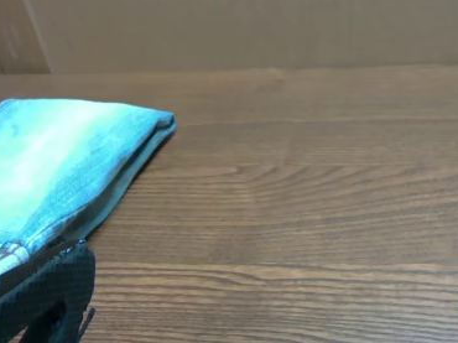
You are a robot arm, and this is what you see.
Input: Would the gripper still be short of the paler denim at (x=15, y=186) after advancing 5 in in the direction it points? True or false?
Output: True
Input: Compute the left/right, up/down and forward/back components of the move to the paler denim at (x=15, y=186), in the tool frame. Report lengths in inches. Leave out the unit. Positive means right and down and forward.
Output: (-8.8, 4.7, 7.8)
